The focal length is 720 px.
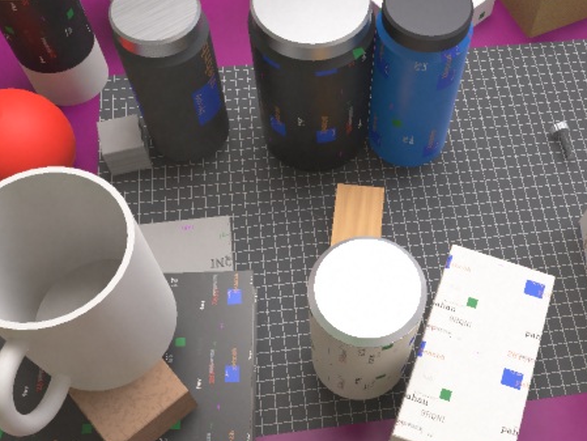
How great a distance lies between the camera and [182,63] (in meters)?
0.475

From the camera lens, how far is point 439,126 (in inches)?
20.49

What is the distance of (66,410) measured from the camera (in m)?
0.447

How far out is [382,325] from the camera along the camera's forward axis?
0.378 metres

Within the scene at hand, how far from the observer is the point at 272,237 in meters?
0.542

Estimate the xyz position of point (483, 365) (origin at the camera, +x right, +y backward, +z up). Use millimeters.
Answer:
(111, -410, -85)

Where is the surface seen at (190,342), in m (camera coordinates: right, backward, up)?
(-0.065, -0.463, -0.077)

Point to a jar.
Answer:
(313,60)

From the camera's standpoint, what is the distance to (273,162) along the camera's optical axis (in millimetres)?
573

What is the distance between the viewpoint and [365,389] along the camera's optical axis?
0.453m

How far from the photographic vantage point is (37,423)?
0.366m
